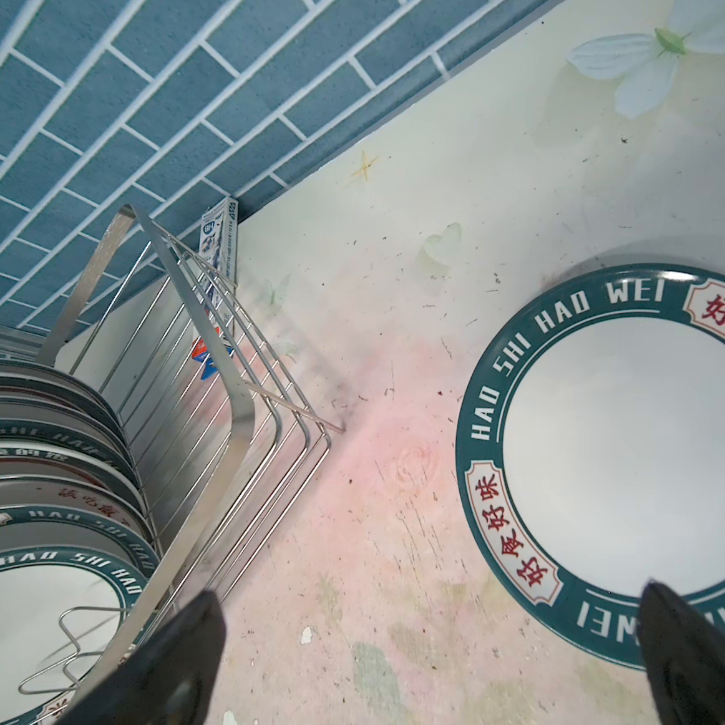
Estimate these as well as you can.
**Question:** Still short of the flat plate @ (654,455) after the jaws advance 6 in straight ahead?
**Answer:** No.

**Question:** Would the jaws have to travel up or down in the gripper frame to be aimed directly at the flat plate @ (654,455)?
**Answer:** Down.

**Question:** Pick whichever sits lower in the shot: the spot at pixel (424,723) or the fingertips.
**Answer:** The spot at pixel (424,723).

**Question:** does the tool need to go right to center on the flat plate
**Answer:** Yes.

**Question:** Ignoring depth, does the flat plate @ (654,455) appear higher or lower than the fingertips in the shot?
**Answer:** Higher.

